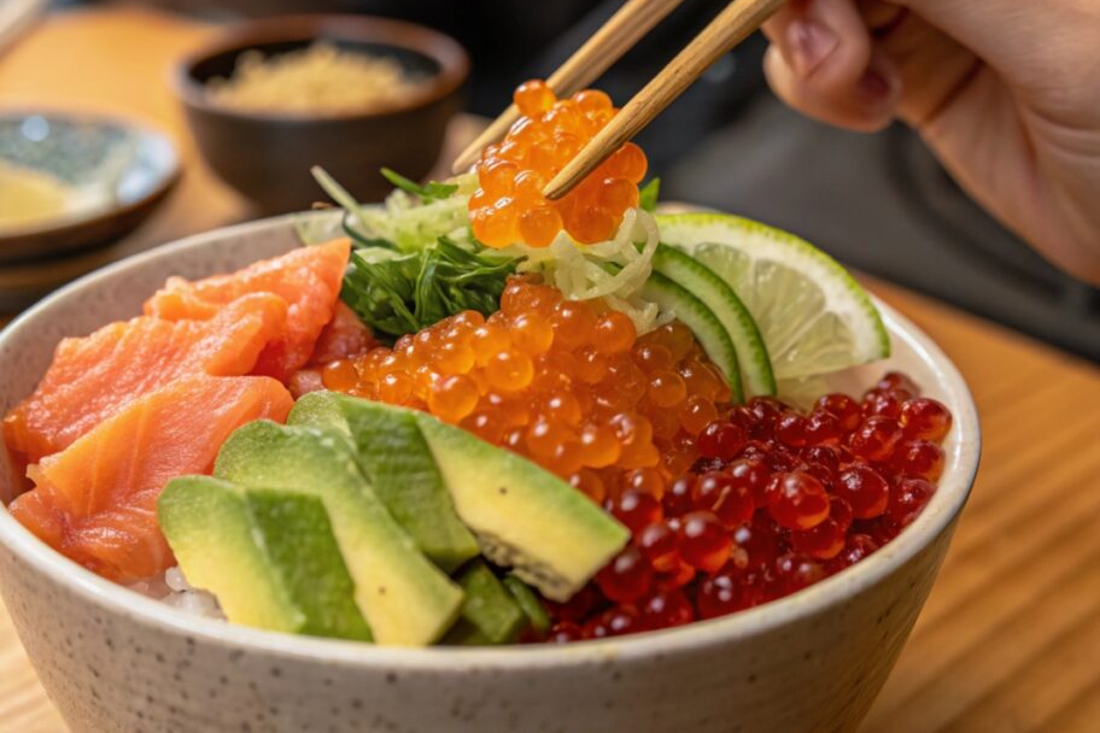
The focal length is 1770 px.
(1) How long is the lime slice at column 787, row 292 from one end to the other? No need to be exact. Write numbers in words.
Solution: Five centimetres.
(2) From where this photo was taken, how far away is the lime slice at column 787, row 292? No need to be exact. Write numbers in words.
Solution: Thirty-three centimetres.
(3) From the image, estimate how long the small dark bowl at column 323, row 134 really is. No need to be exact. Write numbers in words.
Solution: Eight centimetres.
